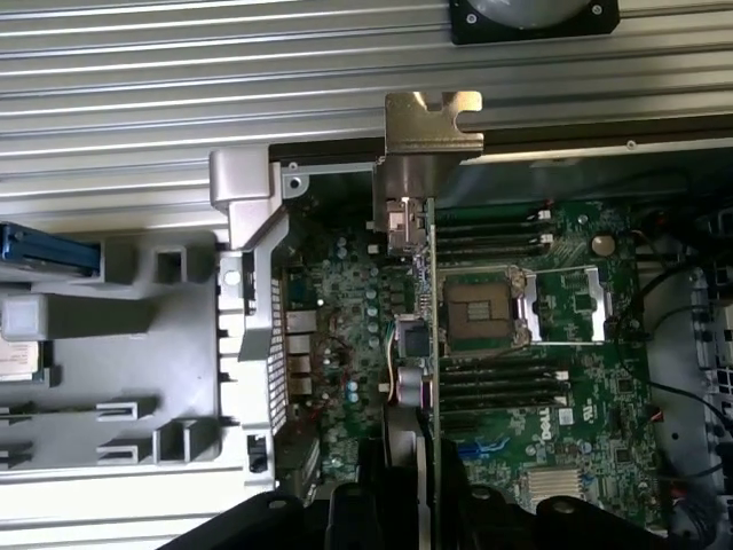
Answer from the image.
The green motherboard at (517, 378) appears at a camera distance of 38.1 cm.
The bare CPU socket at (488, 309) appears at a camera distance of 39.0 cm.
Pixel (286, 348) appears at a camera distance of 36.3 cm.
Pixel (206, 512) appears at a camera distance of 39.8 cm.
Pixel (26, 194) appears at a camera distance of 42.7 cm.
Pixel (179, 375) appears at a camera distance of 40.6 cm.
